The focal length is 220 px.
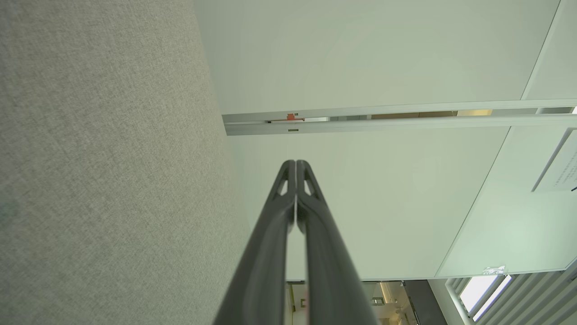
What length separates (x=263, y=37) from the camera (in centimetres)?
62.4

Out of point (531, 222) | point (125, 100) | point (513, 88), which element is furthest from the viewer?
point (531, 222)

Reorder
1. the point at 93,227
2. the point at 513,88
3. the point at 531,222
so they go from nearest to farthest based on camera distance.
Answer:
the point at 93,227 → the point at 513,88 → the point at 531,222

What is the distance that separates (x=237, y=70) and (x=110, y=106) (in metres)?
0.551

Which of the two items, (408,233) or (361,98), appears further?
(408,233)

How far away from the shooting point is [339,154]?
81.0 cm

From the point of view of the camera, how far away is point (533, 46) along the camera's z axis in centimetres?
60.4

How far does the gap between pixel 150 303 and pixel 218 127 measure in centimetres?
27.2

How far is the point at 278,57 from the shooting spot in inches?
25.56

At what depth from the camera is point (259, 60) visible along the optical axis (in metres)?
0.655

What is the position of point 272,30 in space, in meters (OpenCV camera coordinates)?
(-0.050, -0.348, 0.613)

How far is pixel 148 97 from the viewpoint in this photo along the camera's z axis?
0.696 ft

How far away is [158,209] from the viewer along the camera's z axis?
21.9 centimetres

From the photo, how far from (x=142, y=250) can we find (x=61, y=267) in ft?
0.227

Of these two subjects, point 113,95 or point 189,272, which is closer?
point 113,95

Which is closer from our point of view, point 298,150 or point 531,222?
point 298,150

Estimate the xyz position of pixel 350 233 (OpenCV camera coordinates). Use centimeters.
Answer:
(28.7, 37.1, 103.4)

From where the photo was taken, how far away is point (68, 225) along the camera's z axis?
0.444 feet

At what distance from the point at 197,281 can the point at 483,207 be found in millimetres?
1184

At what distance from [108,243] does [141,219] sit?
1.35 inches

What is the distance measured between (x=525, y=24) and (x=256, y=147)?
2.898 ft

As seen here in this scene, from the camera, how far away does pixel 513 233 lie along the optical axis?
3.381ft

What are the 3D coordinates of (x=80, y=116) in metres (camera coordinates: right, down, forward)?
(-0.144, -0.026, 0.145)
